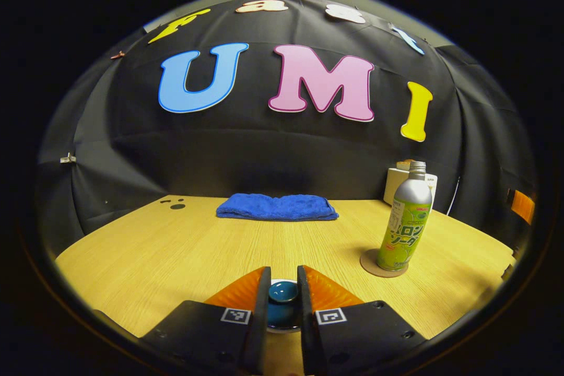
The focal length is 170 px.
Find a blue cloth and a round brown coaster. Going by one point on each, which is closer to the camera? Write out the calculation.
Blue cloth: at (293, 208), depth ~ 53.7 cm
Round brown coaster: at (367, 260), depth ~ 24.9 cm
Depths: 24.9 < 53.7
Closer: round brown coaster
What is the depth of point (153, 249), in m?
0.241
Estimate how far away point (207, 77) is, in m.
0.391
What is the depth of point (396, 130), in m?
0.503
